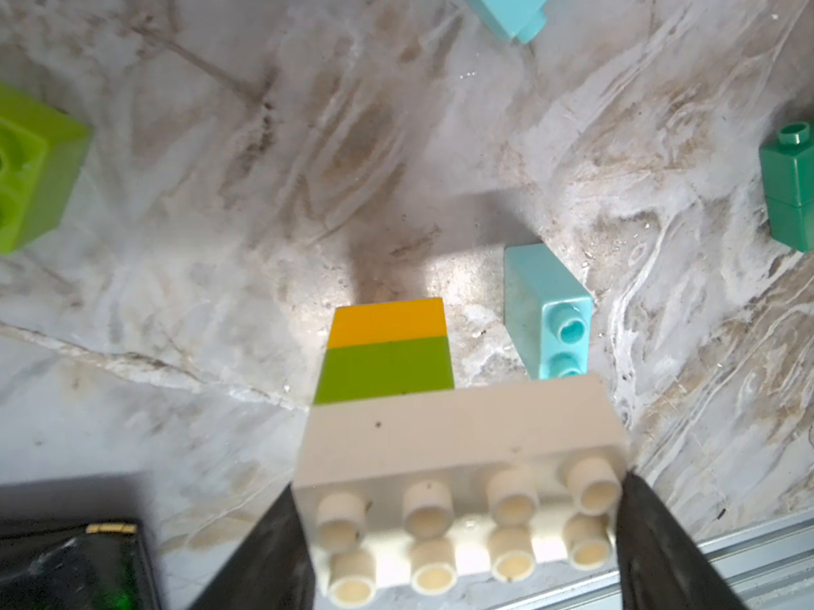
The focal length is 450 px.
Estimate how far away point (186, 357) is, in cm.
15.0
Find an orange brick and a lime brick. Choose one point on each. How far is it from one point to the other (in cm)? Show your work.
Orange brick: at (389, 322), depth ≈ 12.1 cm
Lime brick: at (386, 372), depth ≈ 10.4 cm
Gap in the image plane ≈ 0.8 cm
Depth gap = 12.1 − 10.4 = 1.7 cm
Straight-line distance = √(gap in the image plane² + depth gap²) = √(0.8² + 1.7²) = 1.9 cm
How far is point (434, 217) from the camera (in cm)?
15.0
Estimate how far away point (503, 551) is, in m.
0.09
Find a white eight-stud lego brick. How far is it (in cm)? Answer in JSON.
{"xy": [452, 454], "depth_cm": 8.3}
